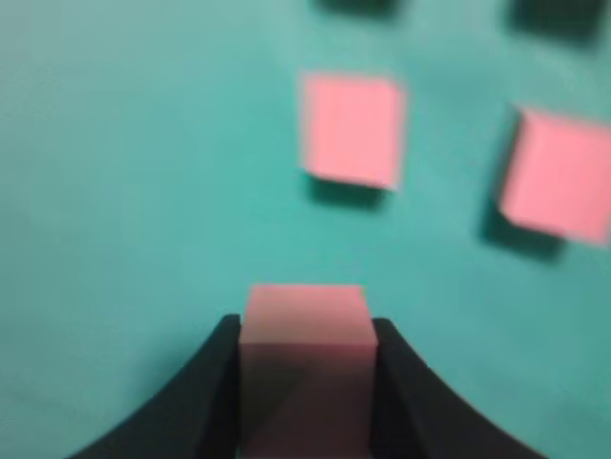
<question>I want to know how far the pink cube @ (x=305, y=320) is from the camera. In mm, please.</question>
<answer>Around 106 millimeters</answer>
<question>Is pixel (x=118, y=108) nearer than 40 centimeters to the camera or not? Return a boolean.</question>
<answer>True</answer>
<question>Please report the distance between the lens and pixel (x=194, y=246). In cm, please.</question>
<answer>Around 22.2 centimeters</answer>
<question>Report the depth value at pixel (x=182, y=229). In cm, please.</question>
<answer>Around 22.0 centimeters</answer>
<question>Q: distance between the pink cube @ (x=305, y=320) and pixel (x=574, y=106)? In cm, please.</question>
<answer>Around 12.2 centimeters</answer>
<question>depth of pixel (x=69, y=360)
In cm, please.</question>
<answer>Around 26.8 centimeters</answer>
